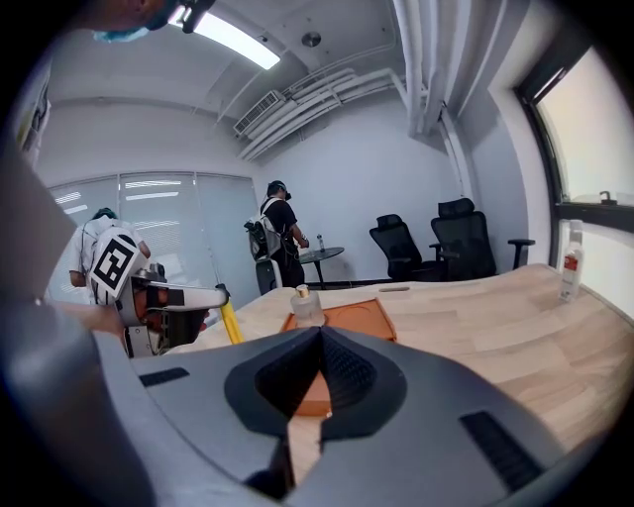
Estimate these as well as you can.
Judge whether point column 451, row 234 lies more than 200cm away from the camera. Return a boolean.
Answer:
False
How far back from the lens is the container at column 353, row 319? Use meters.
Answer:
About 0.322m.
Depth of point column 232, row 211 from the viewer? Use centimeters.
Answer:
It's roughly 218.1cm from the lens.
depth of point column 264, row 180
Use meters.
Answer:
The depth is 2.661m.
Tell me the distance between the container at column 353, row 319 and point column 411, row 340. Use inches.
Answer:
Around 5.7in.
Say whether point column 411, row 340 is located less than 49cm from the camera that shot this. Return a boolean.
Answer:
True
